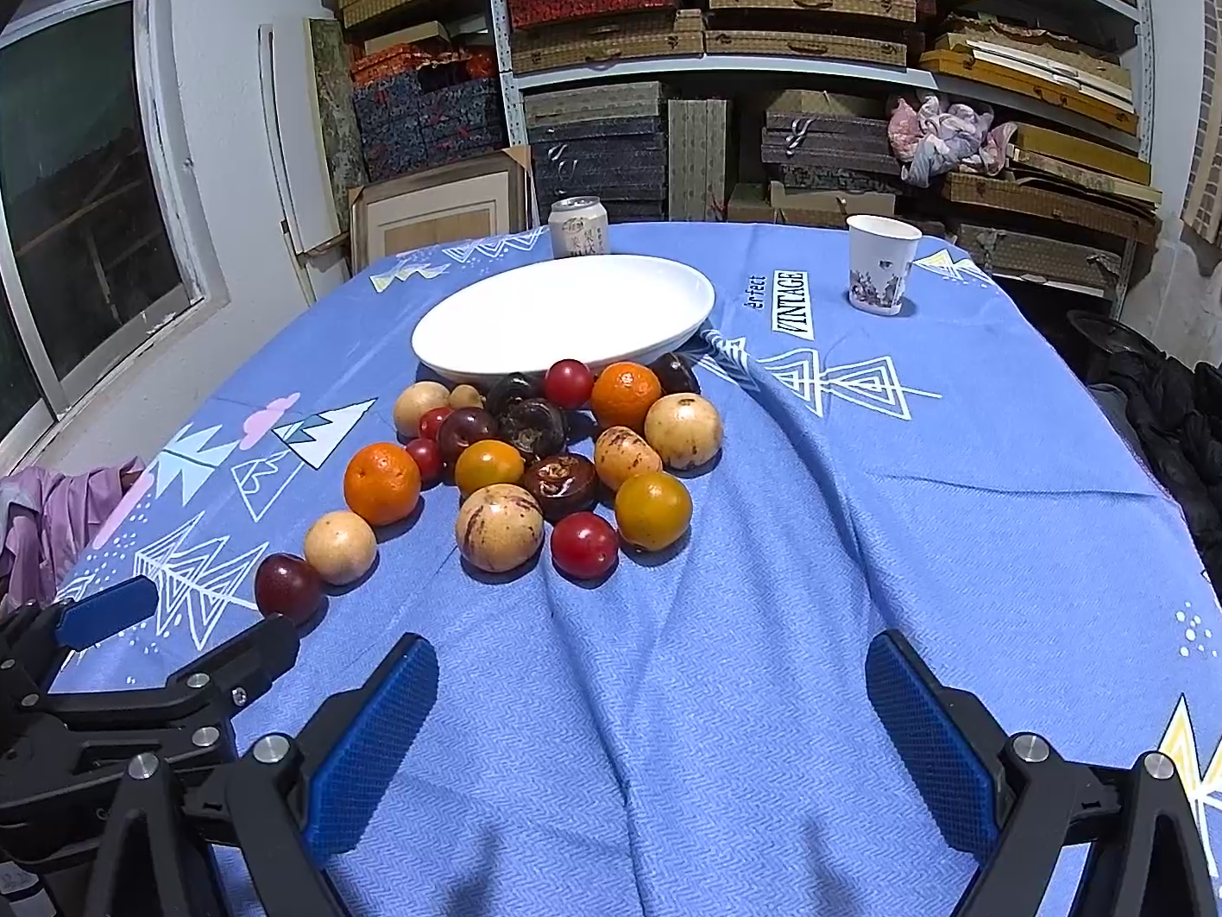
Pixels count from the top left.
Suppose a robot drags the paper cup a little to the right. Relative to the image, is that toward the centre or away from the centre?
Away from the centre

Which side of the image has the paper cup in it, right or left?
Right

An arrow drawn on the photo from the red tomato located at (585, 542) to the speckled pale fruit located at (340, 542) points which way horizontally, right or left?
Left

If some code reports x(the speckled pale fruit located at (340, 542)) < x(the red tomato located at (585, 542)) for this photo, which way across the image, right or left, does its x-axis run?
Right

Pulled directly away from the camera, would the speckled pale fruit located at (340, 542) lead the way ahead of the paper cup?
No

